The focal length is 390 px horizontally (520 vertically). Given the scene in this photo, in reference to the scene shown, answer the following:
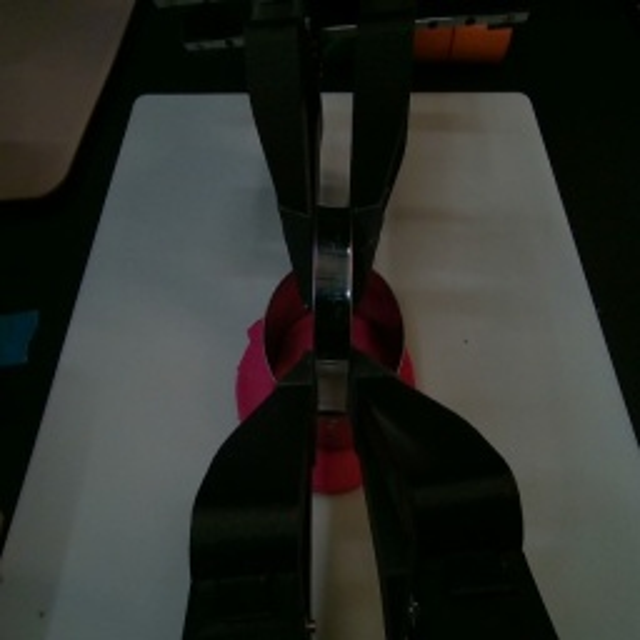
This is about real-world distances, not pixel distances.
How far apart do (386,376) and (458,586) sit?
6.0 cm

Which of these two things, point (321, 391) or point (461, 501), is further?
point (321, 391)

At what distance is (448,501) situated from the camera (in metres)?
0.071

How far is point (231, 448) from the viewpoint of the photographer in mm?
89

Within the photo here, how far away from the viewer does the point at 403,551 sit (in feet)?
0.343

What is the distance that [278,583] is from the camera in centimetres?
7.0

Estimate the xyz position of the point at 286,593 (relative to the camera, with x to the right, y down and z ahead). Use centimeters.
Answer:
(-0.6, 3.6, 6.8)

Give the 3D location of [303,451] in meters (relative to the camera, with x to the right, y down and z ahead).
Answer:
(-0.004, 0.022, 0.088)

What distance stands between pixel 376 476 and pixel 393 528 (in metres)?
0.013

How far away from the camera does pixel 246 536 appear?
7.0cm

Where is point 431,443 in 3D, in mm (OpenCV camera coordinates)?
(24, 20, 85)

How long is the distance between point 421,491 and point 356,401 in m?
0.049

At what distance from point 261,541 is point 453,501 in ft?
0.117

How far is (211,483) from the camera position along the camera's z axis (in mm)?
77

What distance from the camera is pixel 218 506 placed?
0.072m

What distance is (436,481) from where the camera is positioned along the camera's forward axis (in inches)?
2.92

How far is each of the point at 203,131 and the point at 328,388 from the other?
7.41 inches

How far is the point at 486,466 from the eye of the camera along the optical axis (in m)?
0.076
